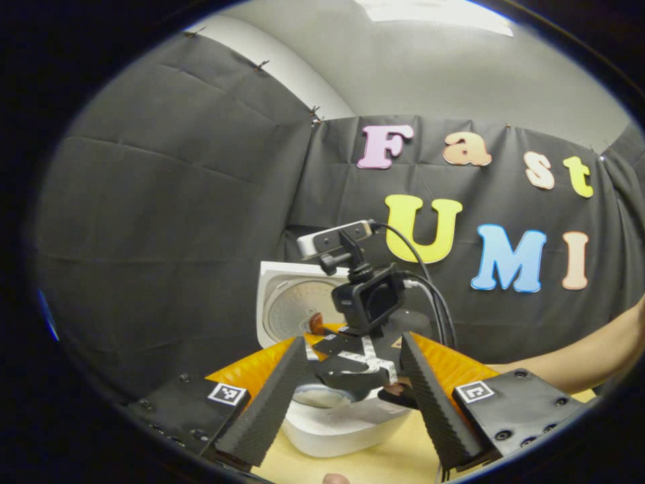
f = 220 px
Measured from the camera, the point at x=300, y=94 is 172.4 centimetres away.
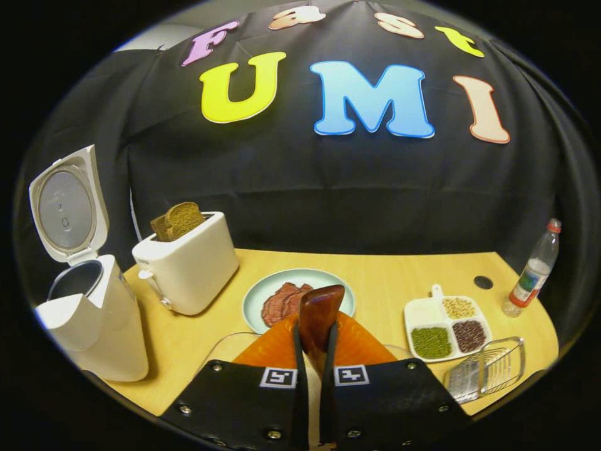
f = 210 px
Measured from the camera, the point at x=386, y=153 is 48.3 centimetres away.
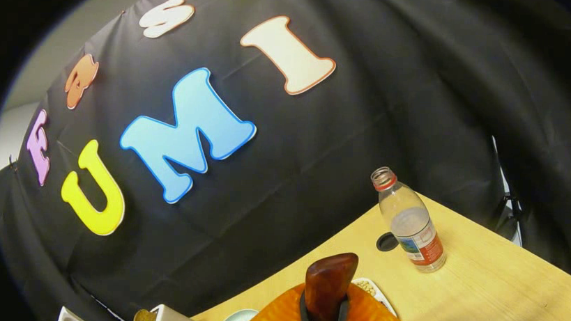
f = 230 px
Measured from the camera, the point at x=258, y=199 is 63.3 centimetres away.
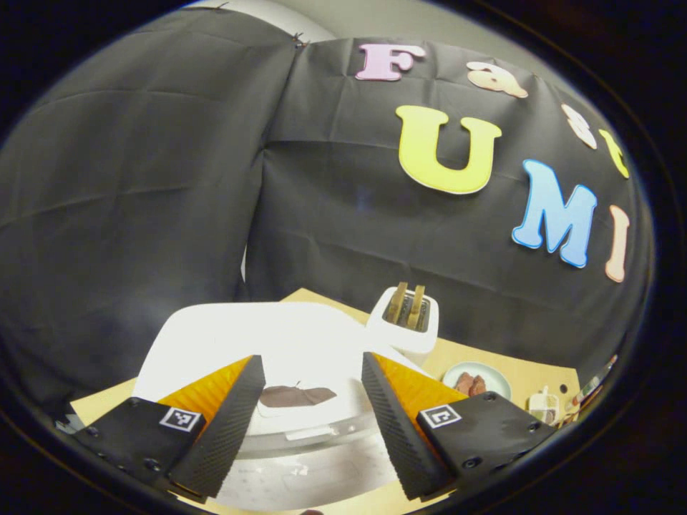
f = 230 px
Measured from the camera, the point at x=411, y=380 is 11.1 centimetres away.
